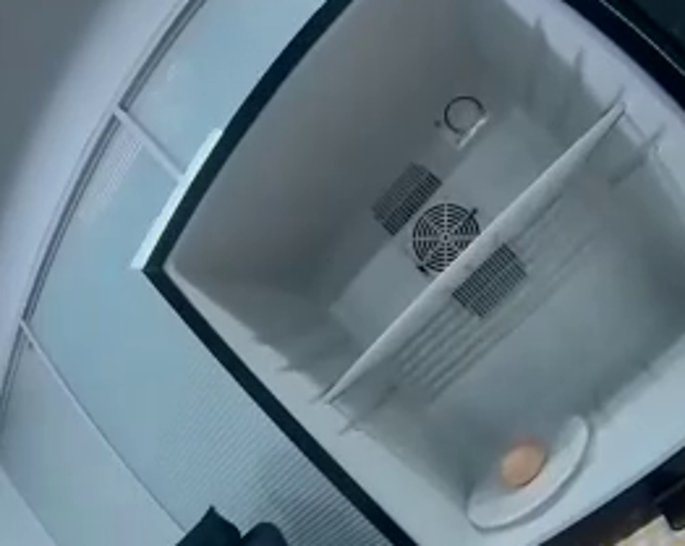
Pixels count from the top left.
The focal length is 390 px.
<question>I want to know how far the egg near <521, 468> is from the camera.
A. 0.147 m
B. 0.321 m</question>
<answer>B</answer>
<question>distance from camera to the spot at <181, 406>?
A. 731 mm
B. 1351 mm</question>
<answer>B</answer>
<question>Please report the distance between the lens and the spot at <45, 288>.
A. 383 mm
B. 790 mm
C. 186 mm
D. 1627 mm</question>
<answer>D</answer>
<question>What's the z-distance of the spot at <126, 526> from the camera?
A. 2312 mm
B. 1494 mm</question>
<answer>B</answer>
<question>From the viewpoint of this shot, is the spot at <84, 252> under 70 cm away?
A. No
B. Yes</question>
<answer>A</answer>
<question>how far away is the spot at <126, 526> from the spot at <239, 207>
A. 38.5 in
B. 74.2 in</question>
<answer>B</answer>
